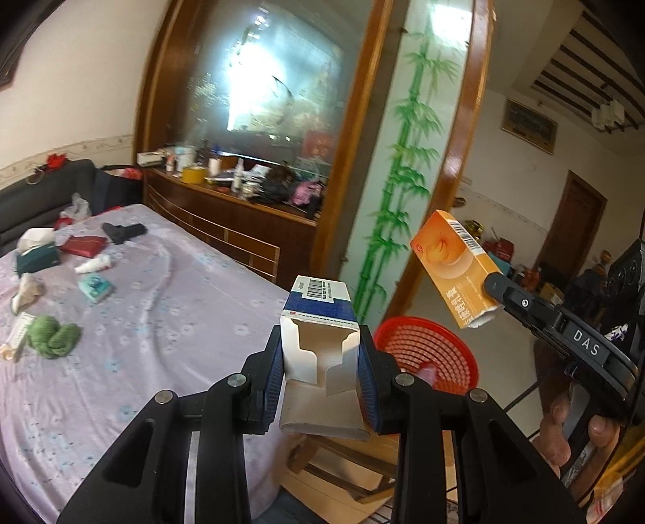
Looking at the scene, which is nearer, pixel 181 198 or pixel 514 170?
pixel 181 198

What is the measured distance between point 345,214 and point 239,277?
12.98 inches

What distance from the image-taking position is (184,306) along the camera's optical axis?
39.8 cm

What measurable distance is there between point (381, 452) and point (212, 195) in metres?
0.890

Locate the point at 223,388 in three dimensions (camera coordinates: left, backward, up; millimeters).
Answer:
(33, -72, -40)

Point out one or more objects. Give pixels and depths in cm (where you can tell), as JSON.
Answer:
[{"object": "cluttered wooden cabinet", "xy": [226, 210], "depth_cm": 75.2}, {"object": "lilac cloth", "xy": [153, 322], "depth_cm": 34.3}, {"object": "red mesh basket", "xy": [427, 355]}, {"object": "tissue box", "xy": [36, 251]}, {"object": "dark sofa", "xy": [48, 189]}]

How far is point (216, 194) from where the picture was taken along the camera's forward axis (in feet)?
2.439

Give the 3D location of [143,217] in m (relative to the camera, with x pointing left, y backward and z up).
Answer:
(0.583, -0.650, 0.167)

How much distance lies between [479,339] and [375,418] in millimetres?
2311

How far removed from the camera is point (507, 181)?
2.831m

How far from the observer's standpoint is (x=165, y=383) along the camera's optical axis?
10.29 inches

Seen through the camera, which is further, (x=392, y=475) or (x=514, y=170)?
(x=514, y=170)

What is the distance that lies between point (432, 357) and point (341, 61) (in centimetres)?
85.2

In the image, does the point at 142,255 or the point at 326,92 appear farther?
the point at 326,92

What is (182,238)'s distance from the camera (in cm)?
58.8

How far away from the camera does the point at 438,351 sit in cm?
45.3

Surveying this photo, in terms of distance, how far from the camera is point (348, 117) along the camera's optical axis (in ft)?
1.667

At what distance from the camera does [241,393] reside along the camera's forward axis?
71 millimetres
